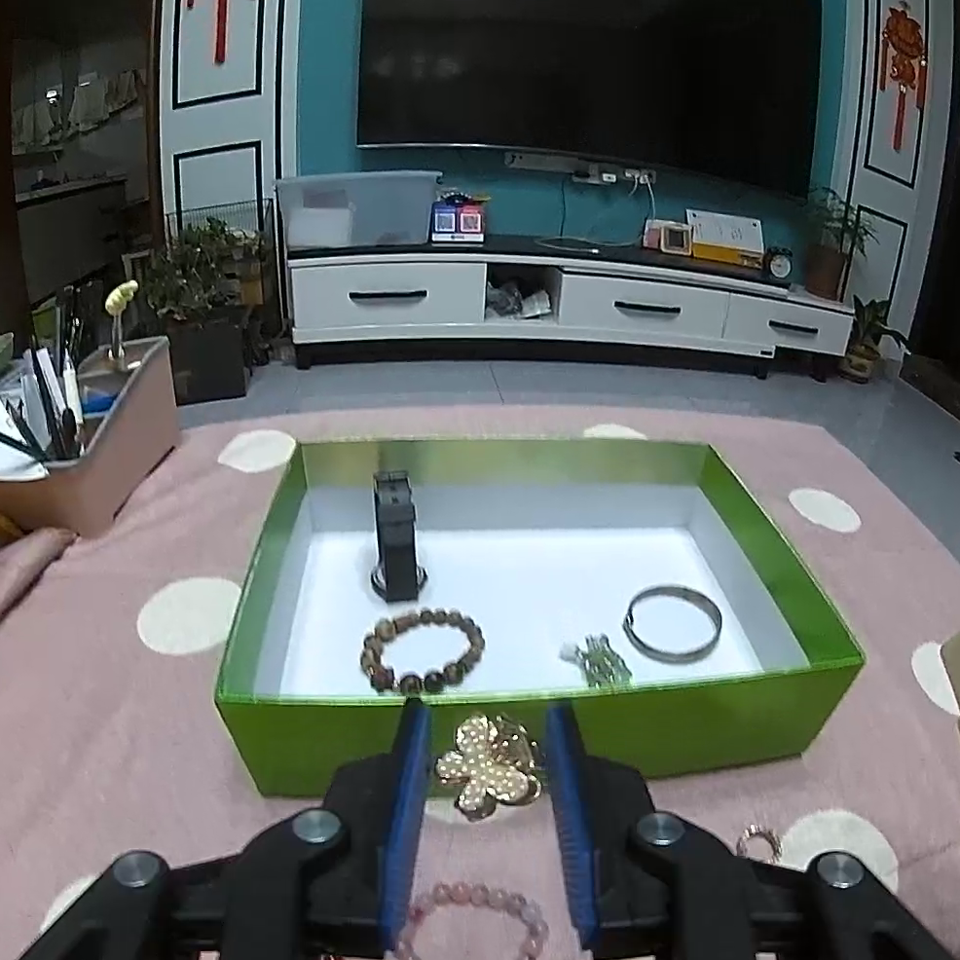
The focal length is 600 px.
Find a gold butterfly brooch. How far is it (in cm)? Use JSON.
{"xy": [488, 760], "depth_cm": 11.5}
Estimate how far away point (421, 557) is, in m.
0.39
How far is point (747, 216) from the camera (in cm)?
187.6
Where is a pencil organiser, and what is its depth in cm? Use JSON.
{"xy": [96, 452], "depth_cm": 37.5}
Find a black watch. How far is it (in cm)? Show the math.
Position in the image: (395, 539)
Edges: (399, 602), (400, 470)
Size in the image = sqrt((400 - 399)^2 + (602 - 470)^2) = 132 px
Real size: about 7.7 cm
Distance = focal length * real size / size in the image = 600 * 7.7 / 132 = 35.0 cm
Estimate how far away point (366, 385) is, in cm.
172.5
